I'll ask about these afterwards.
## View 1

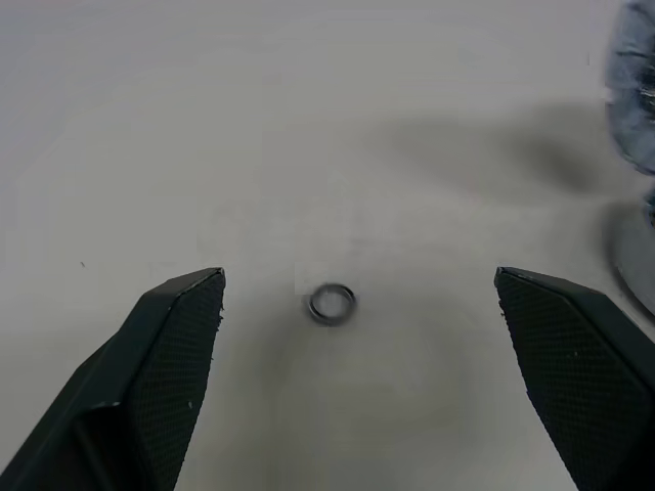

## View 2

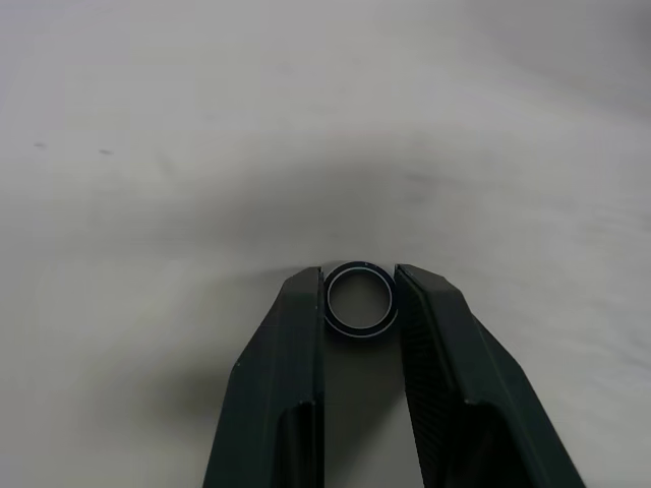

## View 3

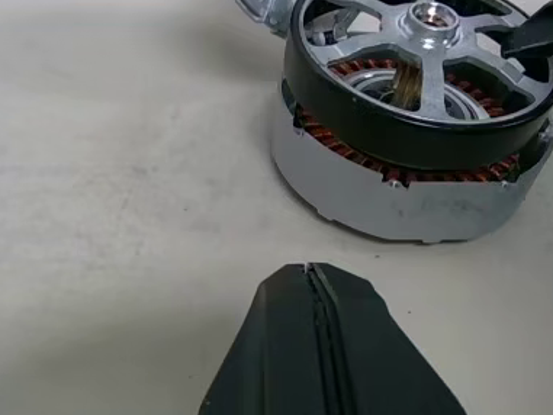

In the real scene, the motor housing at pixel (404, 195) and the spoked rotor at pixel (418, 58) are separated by 4.2cm, point to point.
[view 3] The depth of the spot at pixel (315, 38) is 20.0cm.
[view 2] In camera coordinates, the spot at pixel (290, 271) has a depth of 10.4cm.
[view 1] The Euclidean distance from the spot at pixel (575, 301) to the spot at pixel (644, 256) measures 12.1cm.
